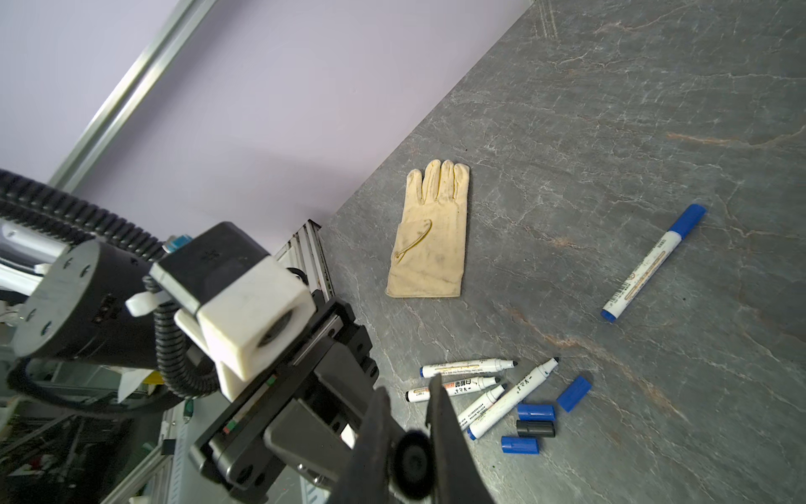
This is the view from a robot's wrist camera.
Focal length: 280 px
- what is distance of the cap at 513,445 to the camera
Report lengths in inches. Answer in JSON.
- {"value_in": 11.1}
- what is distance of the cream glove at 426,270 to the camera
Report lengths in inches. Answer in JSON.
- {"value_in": 17.3}
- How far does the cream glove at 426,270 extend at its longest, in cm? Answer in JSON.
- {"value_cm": 23.1}
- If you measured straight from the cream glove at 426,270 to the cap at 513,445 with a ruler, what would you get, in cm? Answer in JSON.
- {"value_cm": 23.0}
